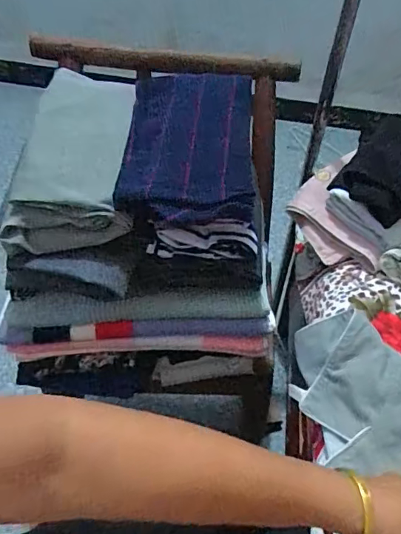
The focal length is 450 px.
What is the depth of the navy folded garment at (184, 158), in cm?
56.5
